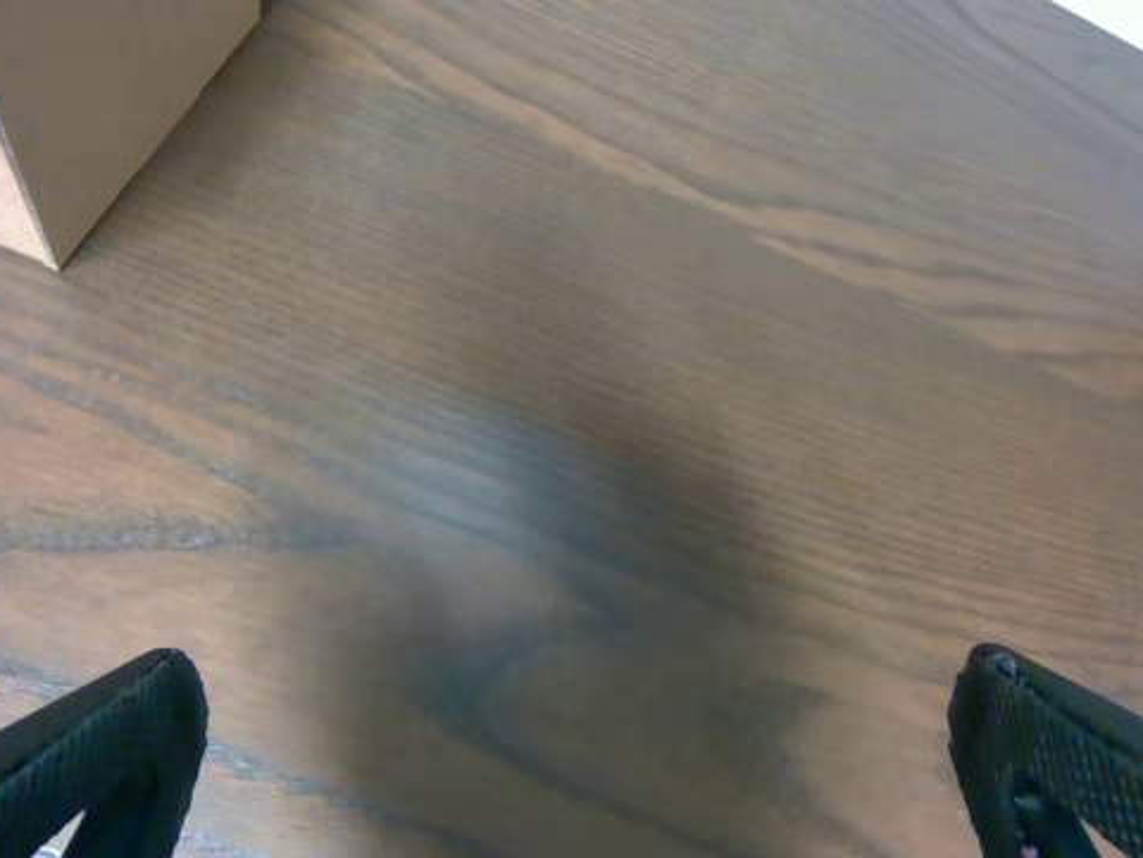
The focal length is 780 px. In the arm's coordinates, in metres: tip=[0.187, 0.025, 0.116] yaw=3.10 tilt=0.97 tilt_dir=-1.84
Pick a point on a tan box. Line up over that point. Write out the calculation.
Tan box: at (1, 103)
Spot straight below the gripper: (413, 783)
Gap right in the image ~ -0.121 m
Gap up in the image ~ 0.136 m
Image right, in the arm's axes = (cos(yaw), sin(yaw)) = (cos(3.10), sin(3.10)) = (-0.999, 0.042)
Image up, in the arm's axes = (-sin(yaw), cos(yaw)) = (-0.042, -0.999)
Move = gap right * image right + gap up * image up = -0.121 * (-0.999, 0.042) + 0.136 * (-0.042, -0.999) = (0.115, -0.141) m
Target = tip + move = (0.187, 0.025) + (0.115, -0.141) = (0.302, -0.116) m
Length of the move = sqrt(0.115**2 + (-0.141)**2) = 0.182 m
Lined up already (within 0.02 m)? 0.182 >= 0.02, so no
